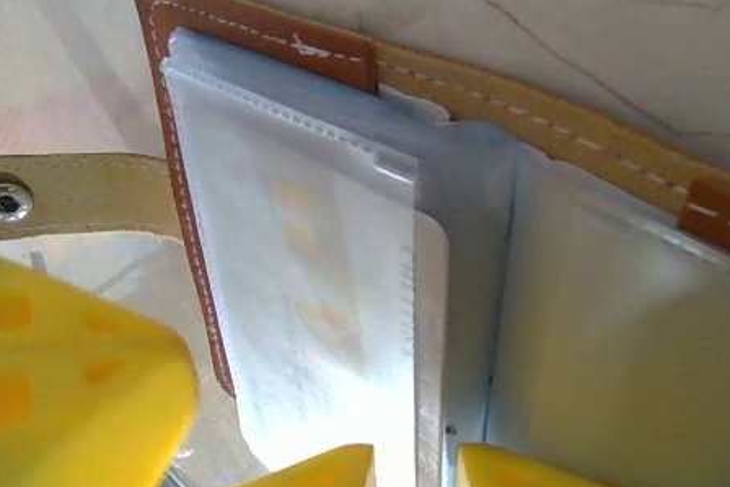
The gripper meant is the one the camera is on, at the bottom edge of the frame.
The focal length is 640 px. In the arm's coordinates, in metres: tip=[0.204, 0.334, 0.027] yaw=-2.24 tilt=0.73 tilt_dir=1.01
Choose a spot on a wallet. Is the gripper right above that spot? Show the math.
Wallet: at (442, 256)
Spot straight below the gripper: (418, 473)
Error right in the picture ≈ 0.004 m
Error up in the picture ≈ 0.039 m
Picture right, in the arm's axes = (cos(yaw), sin(yaw)) = (cos(-2.24), sin(-2.24)) = (-0.620, -0.784)
Picture up, in the arm's axes = (-sin(yaw), cos(yaw)) = (0.784, -0.620)
Move = error right × picture right + error up × picture up = 0.004 × (-0.620, -0.784) + 0.039 × (0.784, -0.620) = (0.028, -0.027) m
Goal = tip + move = (0.204, 0.334) + (0.028, -0.027) = (0.232, 0.307) m
Distance to move = √(0.028² + (-0.027)²) = 0.039 m
Lined up (within 0.02 m)? 0.039 ≥ 0.02, so no
